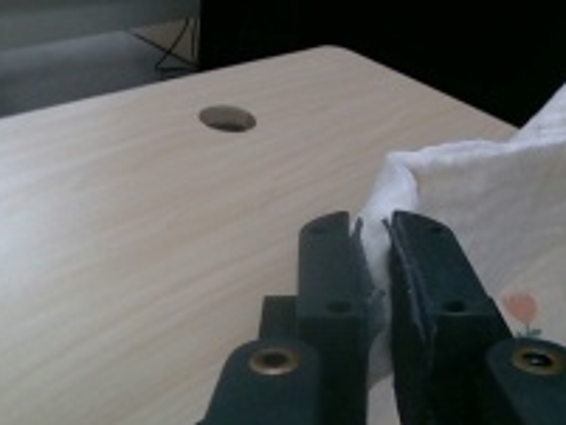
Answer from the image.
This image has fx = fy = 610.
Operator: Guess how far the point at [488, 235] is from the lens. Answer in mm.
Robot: Around 154 mm.
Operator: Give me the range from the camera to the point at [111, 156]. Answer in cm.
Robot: Around 45 cm.
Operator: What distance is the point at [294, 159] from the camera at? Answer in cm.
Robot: Around 49 cm.
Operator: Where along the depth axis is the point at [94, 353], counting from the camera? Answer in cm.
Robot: Around 30 cm.
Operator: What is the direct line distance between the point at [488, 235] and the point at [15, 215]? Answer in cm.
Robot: Around 31 cm.
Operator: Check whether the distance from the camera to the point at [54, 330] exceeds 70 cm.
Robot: No.
